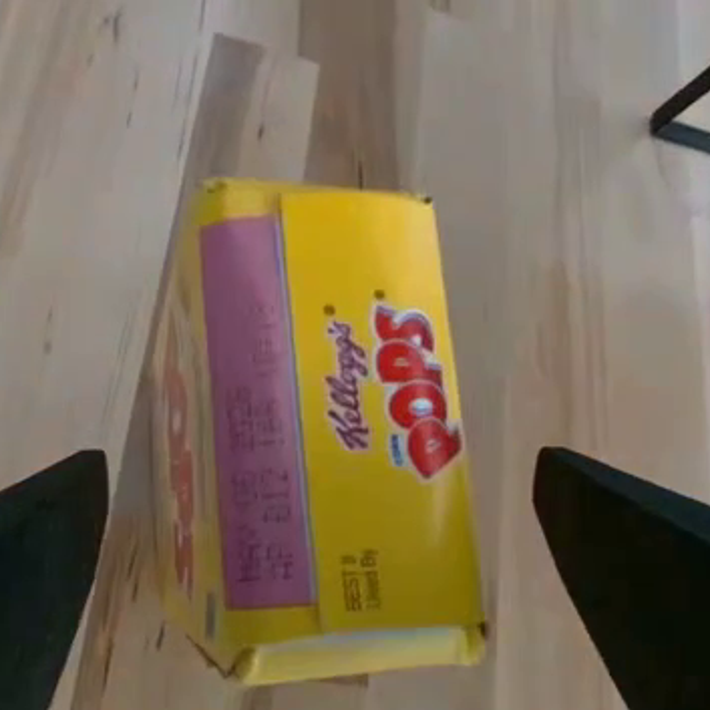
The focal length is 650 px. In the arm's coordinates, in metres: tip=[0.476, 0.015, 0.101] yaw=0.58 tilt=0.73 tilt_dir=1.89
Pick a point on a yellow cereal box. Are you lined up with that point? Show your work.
Yellow cereal box: at (328, 501)
Spot straight below the gripper: (329, 473)
Offset right in the picture ≈ -0.007 m
Offset up in the picture ≈ -0.007 m
Picture right, in the arm's axes = (cos(yaw), sin(yaw)) = (cos(0.58), sin(0.58)) = (0.836, 0.548)
Picture up, in the arm's axes = (-sin(yaw), cos(yaw)) = (-0.548, 0.836)
Move = offset right × picture right + offset up × picture up = -0.007 × (0.836, 0.548) + (-0.007) × (-0.548, 0.836) = (-0.002, -0.010) m
Target = tip + move = (0.476, 0.015) + (-0.002, -0.010) = (0.474, 0.005) m
Length of the move = √((-0.002)² + (-0.010)²) = 0.010 m
Lined up (within 0.02 m)? 0.010 < 0.02, so yes
